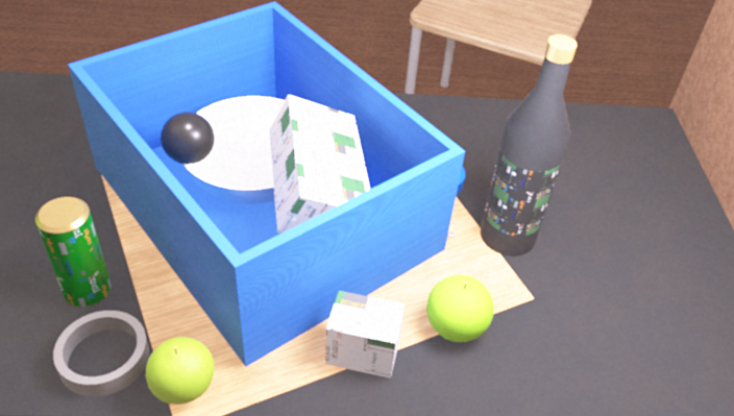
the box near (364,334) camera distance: 29.6 inches
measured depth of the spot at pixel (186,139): 34.4 inches
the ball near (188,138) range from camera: 34.4 inches
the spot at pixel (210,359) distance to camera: 29.4 inches
